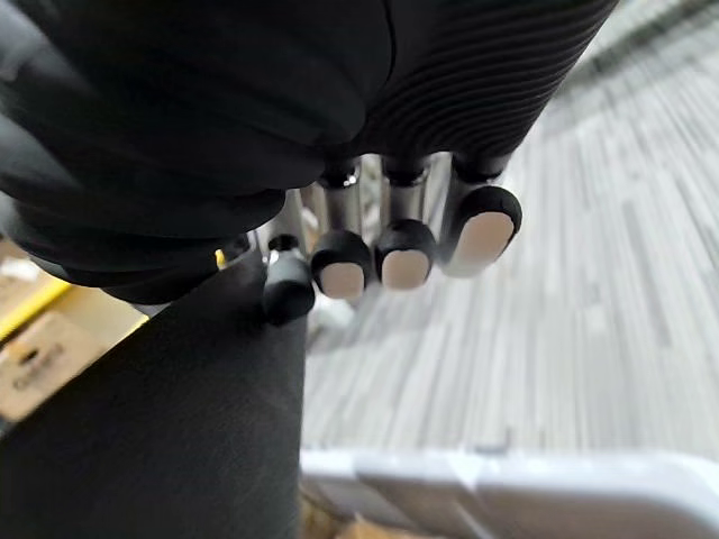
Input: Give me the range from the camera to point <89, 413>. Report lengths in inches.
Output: 2.2 inches
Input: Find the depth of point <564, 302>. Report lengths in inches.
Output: 30.8 inches
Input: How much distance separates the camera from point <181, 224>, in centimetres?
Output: 6.3 centimetres
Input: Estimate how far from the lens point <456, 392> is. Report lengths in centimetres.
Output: 81.4 centimetres
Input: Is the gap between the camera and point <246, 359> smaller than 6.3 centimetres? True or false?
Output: false
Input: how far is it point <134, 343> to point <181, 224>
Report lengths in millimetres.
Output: 25 millimetres
